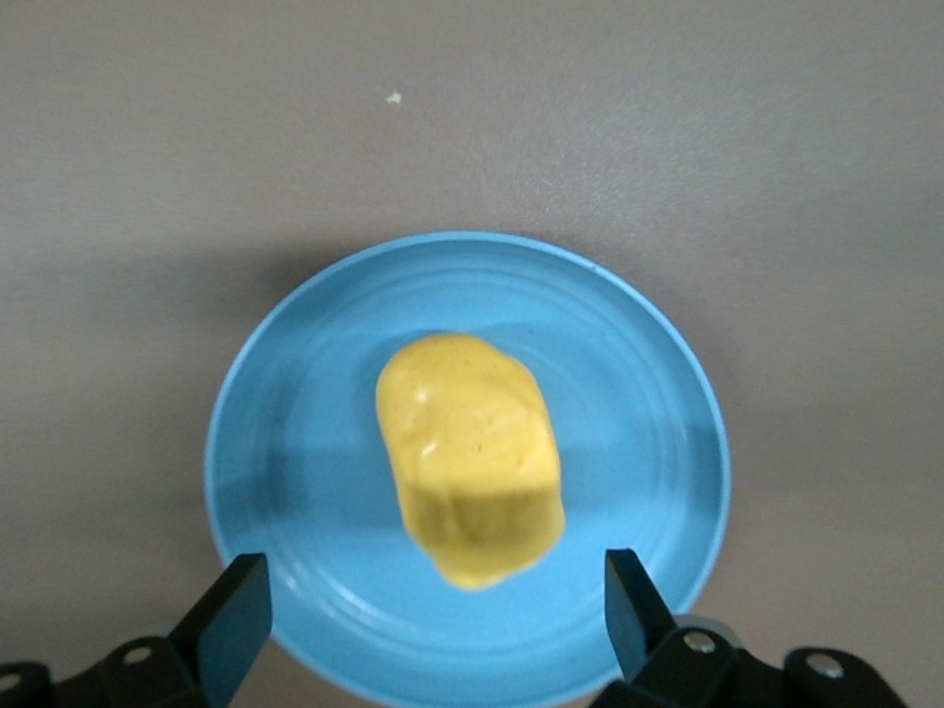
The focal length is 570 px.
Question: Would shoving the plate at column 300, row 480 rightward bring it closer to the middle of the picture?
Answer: yes

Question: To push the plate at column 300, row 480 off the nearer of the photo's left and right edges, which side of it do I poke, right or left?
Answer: right

